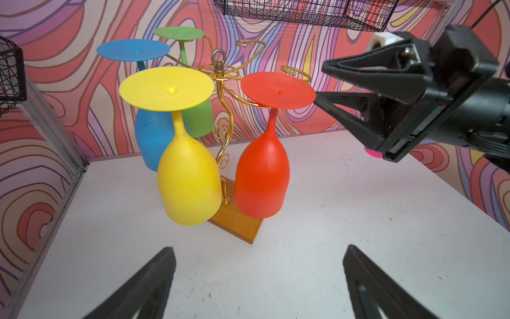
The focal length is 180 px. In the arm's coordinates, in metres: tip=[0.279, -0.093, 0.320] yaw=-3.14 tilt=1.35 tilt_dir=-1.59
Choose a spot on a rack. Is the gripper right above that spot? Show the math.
Rack: at (219, 68)
Where the gripper would land: below the picture
Gap right in the picture ≈ -0.051 m
Gap up in the picture ≈ 0.223 m
Picture right, in the arm's axes = (cos(yaw), sin(yaw)) = (cos(-3.14), sin(-3.14)) = (-1.000, -0.002)
Picture up, in the arm's axes = (-sin(yaw), cos(yaw)) = (0.002, -1.000)
Move = gap right × picture right + gap up × picture up = -0.051 × (-1.000, -0.002) + 0.223 × (0.002, -1.000) = (0.051, -0.223) m
Goal = tip + move = (0.279, -0.093) + (0.051, -0.223) = (0.330, -0.316) m
Distance to move = √(0.051² + (-0.223)²) = 0.229 m
Lined up (within 0.02 m)? 0.229 ≥ 0.02, so no
